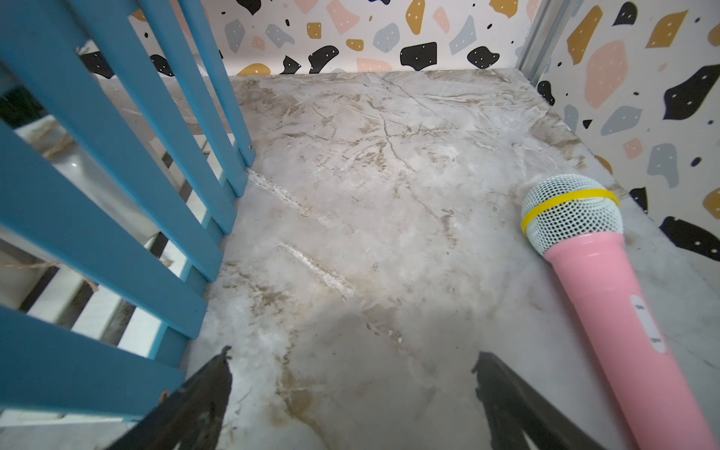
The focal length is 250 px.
How far forward of the tool tip is the pink toy microphone seen at x=571, y=213, along the tool axis?
76 millimetres

As the gripper's camera sees it, which way, up or down, to aim at the pink toy microphone seen at x=571, y=213?
up

Where's the pink toy microphone seen at x=571, y=213 relative to the claw, left or right?
right

